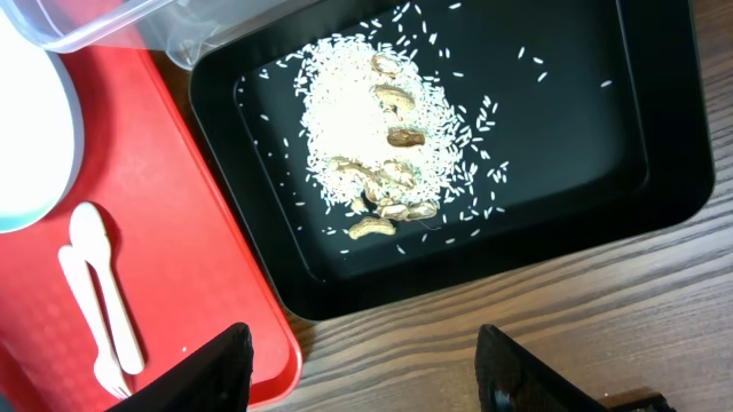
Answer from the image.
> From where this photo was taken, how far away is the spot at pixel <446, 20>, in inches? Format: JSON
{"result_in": 9}
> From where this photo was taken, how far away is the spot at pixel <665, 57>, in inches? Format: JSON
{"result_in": 8}
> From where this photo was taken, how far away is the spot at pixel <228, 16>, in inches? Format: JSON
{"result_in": 9}
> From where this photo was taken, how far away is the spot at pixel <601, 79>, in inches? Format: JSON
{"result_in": 9}
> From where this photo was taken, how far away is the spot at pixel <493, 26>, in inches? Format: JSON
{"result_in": 9}
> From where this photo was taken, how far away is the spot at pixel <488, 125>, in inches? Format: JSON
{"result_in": 10}
